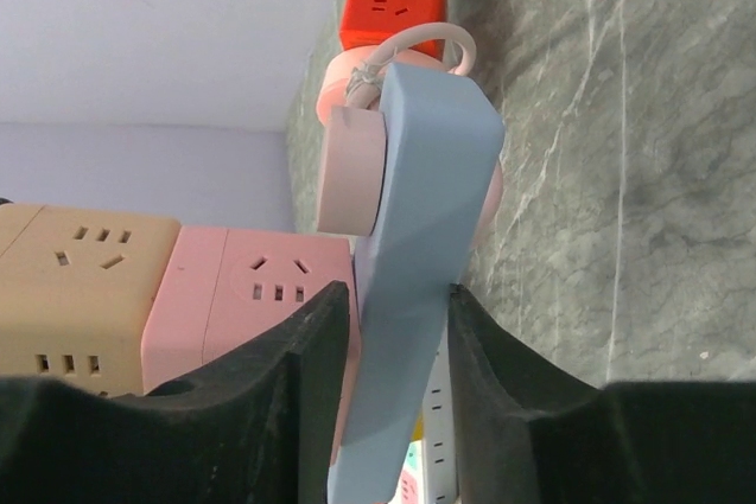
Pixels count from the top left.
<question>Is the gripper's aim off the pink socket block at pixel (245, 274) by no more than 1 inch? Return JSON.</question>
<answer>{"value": false}</answer>
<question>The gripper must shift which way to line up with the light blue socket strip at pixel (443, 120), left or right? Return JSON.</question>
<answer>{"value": "right"}</answer>
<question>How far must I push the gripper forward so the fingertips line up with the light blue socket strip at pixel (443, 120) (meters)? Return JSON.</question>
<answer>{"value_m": 0.015}</answer>
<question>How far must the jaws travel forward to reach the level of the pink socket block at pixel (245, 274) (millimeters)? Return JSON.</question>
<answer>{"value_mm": 11}</answer>
